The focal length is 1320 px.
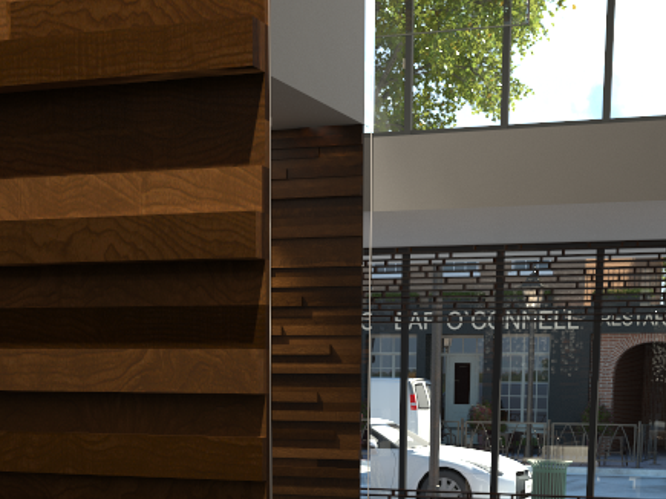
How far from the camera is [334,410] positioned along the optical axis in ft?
5.34

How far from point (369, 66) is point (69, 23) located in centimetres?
38

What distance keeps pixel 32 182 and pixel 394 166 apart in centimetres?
831

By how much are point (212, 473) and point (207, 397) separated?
84mm

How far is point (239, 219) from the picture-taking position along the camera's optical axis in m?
1.46

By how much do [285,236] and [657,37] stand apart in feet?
34.5

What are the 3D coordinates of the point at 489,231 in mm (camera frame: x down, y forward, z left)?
(-127, 10952, -1241)

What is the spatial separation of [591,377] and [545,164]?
268 centimetres

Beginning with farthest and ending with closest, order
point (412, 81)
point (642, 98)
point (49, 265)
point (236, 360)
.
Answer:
point (412, 81) → point (642, 98) → point (49, 265) → point (236, 360)

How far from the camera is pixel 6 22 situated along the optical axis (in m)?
1.61

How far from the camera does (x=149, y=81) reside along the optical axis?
5.05 ft

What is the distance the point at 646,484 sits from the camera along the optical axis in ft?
36.6

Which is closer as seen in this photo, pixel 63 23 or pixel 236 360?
pixel 236 360

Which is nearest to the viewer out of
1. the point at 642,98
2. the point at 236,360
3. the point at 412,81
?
the point at 236,360

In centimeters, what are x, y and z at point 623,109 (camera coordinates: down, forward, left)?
(-110, 1160, -240)

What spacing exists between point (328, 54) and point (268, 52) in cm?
16

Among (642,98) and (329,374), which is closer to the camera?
(329,374)

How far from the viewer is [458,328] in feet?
39.2

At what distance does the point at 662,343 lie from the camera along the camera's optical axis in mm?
11252

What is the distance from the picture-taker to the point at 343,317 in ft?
5.47

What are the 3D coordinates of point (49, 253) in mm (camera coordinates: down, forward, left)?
(7, 1544, 315)

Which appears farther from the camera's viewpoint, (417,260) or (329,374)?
(417,260)

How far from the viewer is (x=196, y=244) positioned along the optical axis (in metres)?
1.47
